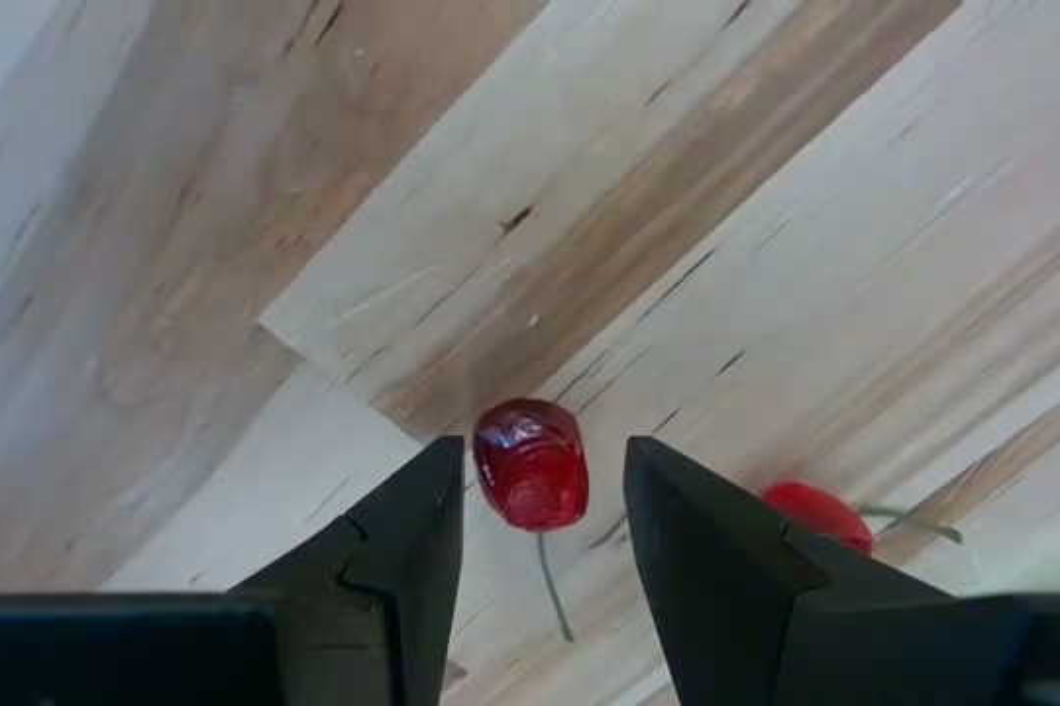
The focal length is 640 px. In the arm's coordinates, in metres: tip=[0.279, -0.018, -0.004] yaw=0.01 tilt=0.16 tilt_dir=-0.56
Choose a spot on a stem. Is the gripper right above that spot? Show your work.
Stem: pixel (566, 630)
Where the gripper would land: (558, 469)
Gap right in the picture ≈ 0.006 m
Gap up in the picture ≈ -0.052 m
Picture right, in the arm's axes = (cos(yaw), sin(yaw)) = (cos(0.01), sin(0.01)) = (1.000, 0.010)
Picture up, in the arm's axes = (-sin(yaw), cos(yaw)) = (-0.010, 1.000)
Move = gap right × picture right + gap up × picture up = 0.006 × (1.000, 0.010) + (-0.052) × (-0.010, 1.000) = (0.007, -0.052) m
New position = tip + move = (0.279, -0.018) + (0.007, -0.052) = (0.286, -0.070) m
Distance to move = √(0.007² + (-0.052)²) = 0.052 m
Lined up (within 0.02 m)? 0.052 ≥ 0.02, so no
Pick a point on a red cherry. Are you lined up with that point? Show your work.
Red cherry: pixel (805, 503)
Where the gripper would land: (558, 469)
Gap right in the picture ≈ 0.051 m
Gap up in the picture ≈ -0.015 m
Picture right, in the arm's axes = (cos(yaw), sin(yaw)) = (cos(0.01), sin(0.01)) = (1.000, 0.010)
Picture up, in the arm's axes = (-sin(yaw), cos(yaw)) = (-0.010, 1.000)
Move = gap right × picture right + gap up × picture up = 0.051 × (1.000, 0.010) + (-0.015) × (-0.010, 1.000) = (0.051, -0.014) m
New position = tip + move = (0.279, -0.018) + (0.051, -0.014) = (0.330, -0.032) m
Distance to move = √(0.051² + (-0.014)²) = 0.053 m
Lined up (within 0.02 m)? 0.053 ≥ 0.02, so no
